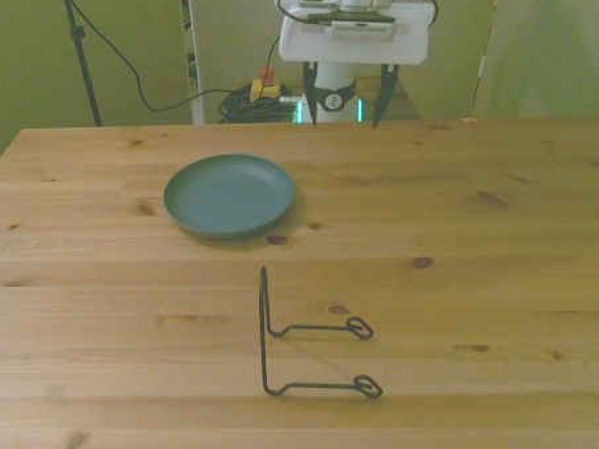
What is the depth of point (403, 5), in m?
0.683
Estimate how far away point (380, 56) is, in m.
0.701
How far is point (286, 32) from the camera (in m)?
0.691
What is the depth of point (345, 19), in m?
0.674
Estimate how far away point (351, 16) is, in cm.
66.9
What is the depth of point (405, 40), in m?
0.690
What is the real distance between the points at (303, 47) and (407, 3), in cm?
14.6
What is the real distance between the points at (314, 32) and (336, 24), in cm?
3.1
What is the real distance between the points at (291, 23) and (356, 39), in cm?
9.0
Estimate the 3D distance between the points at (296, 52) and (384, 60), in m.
0.119
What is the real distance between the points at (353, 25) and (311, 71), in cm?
8.3
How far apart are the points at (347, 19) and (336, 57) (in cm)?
5.5
